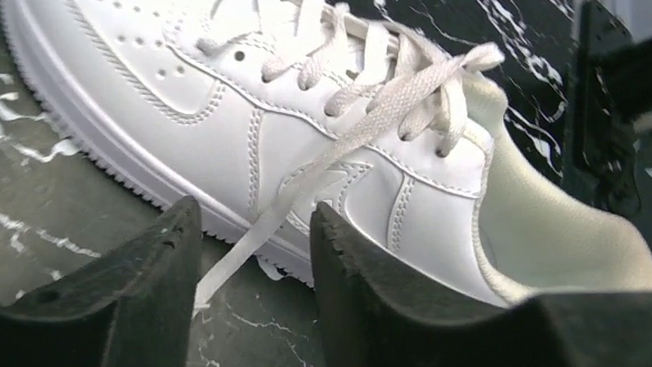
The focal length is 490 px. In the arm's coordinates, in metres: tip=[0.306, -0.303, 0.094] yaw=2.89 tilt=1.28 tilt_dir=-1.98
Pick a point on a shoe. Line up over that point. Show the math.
Shoe: at (252, 101)
Spot straight below the gripper: (173, 250)
Error right in the image ≈ 0.007 m
Error up in the image ≈ 0.046 m
Image right, in the arm's axes = (cos(yaw), sin(yaw)) = (cos(2.89), sin(2.89)) = (-0.969, 0.249)
Image up, in the arm's axes = (-sin(yaw), cos(yaw)) = (-0.249, -0.969)
Move = error right × image right + error up × image up = 0.007 × (-0.969, 0.249) + 0.046 × (-0.249, -0.969) = (-0.018, -0.043) m
Goal = tip + move = (0.306, -0.303) + (-0.018, -0.043) = (0.288, -0.346) m
Length of the move = √((-0.018)² + (-0.043)²) = 0.047 m
Lined up already (within 0.02 m)? 0.047 ≥ 0.02, so no
